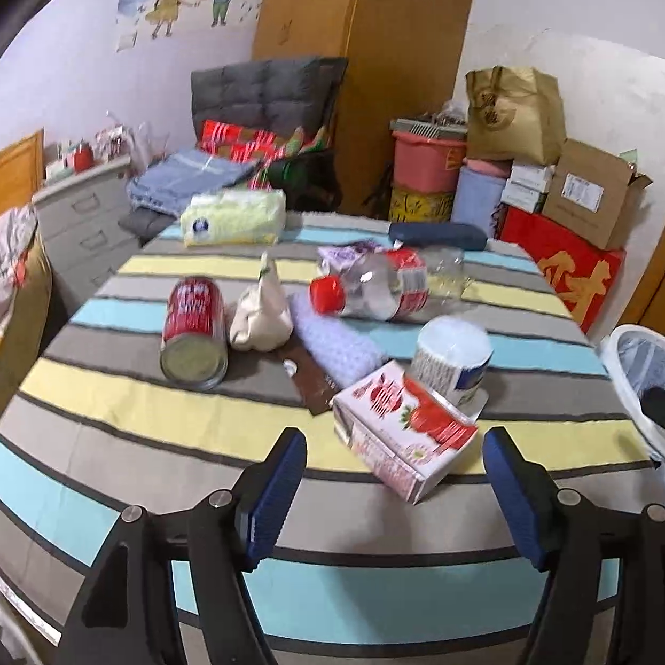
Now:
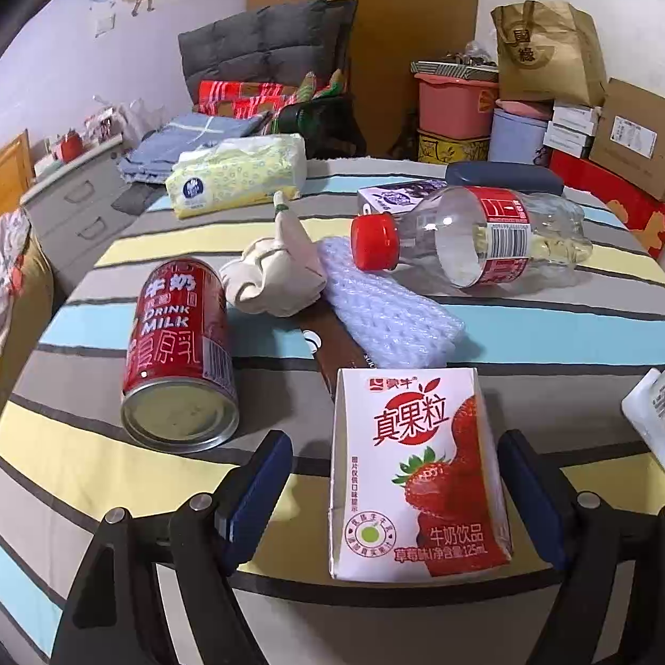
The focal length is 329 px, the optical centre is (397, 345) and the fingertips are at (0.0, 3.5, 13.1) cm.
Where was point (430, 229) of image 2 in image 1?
[361, 280]
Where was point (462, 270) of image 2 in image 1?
[384, 305]
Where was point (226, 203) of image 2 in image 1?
[225, 240]
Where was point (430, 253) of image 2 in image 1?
[362, 296]
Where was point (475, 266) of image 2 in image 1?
[392, 302]
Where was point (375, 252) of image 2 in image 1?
[328, 301]
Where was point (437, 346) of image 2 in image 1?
[370, 363]
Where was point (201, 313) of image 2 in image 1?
[214, 308]
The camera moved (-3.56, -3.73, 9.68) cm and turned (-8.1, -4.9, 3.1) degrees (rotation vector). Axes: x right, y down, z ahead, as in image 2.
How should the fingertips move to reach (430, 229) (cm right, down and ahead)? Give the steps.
Match in image 1: (361, 280)
Lens distortion: too large to triangulate
Depth by eye: about 15.9 cm
Right of the camera: about 1.7 cm
Down from the camera: about -5.9 cm
Offset = (right, down, depth) - fingertips = (1.7, -5.9, 15.9) - (0.0, 3.5, 13.1) = (1.7, -9.4, 2.8) cm
Between the fingers? no
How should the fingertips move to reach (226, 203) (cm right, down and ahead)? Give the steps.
Match in image 1: (225, 240)
Lens distortion: too large to triangulate
Depth by eye: about 25.5 cm
Right of the camera: about -15.9 cm
Down from the camera: about -13.2 cm
Offset = (right, down, depth) - fingertips = (-15.9, -13.2, 25.5) - (0.0, 3.5, 13.1) = (-15.9, -16.7, 12.4) cm
Between the fingers? no
